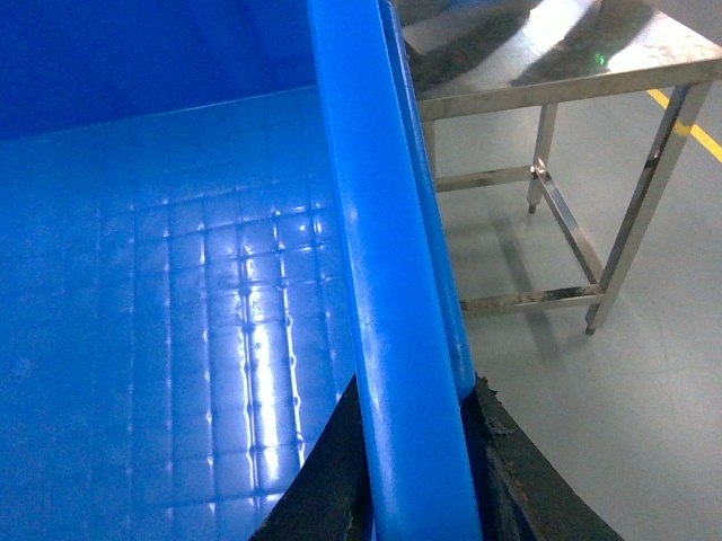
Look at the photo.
What's the range from the camera to the point at (483,391), in centimetres? Just the number.
8.8

depth check: the point at (373,303) vs the point at (500,292), which is farther
point at (500,292)

depth of the point at (78,273)
Use centimetres. Just the number.
25.8

Has the point at (353,478) got more than 3 cm of space between it and the camera? Yes or no?
Yes.

Which is nearer in depth, the point at (360,80) or the point at (265,50)?
point at (360,80)

Between the point at (78,273) and the point at (373,303), what's the distance, in centimetres? Just the number.
24.8

What's the spatial distance between the point at (483,391) and the point at (265,50), in centimetres? Just the number.
23.6

